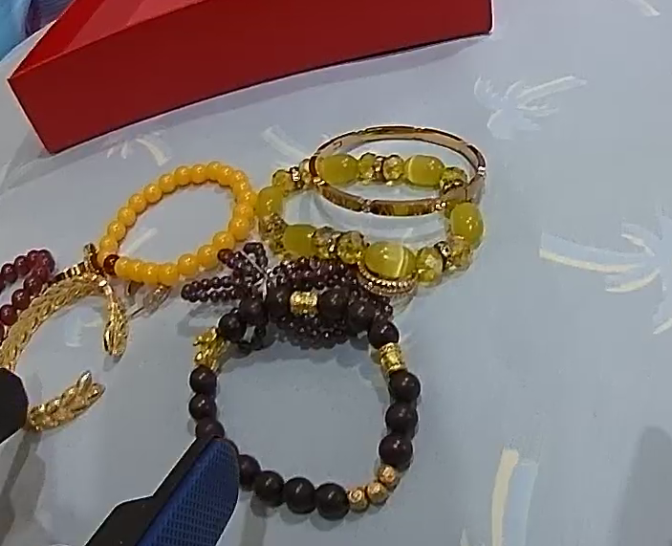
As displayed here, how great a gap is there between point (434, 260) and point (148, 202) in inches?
4.91

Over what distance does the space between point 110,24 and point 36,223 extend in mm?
188

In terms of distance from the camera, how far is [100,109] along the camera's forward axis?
0.882ft

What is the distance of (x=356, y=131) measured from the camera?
0.710 feet

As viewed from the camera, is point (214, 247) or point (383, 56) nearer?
point (214, 247)

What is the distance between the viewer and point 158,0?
1.348 ft

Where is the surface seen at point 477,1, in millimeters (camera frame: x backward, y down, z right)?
(-242, -123, 59)

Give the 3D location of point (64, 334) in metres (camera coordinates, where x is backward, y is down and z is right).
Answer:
(-0.197, 0.021, -0.099)

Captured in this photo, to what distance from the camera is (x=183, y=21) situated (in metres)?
0.241

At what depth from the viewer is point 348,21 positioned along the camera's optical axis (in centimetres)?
24.8

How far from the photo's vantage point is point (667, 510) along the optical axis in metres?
0.107

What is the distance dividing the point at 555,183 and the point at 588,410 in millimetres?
82

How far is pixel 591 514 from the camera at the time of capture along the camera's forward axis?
112 millimetres

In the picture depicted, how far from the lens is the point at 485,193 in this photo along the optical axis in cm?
18.6

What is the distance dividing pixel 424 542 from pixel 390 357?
1.81 inches

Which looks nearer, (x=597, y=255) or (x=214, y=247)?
(x=597, y=255)
